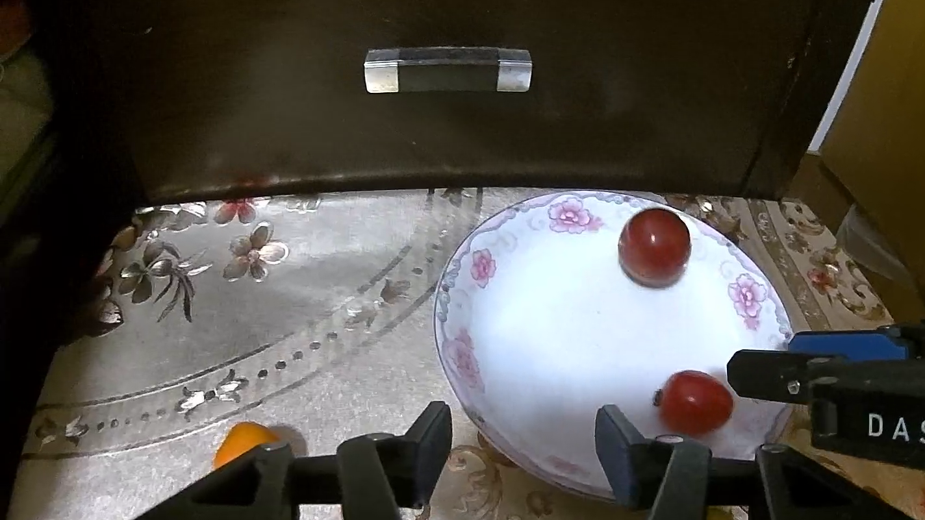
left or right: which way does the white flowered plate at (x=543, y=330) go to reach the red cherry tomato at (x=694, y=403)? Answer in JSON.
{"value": "right"}
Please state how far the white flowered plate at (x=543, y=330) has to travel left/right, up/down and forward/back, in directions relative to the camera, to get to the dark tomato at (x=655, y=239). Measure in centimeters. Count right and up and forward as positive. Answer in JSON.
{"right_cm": 6.0, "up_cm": 4.8, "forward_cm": 0.4}
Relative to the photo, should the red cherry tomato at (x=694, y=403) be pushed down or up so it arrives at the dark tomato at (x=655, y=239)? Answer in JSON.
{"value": "up"}
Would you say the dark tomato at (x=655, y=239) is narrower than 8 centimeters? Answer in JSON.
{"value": true}
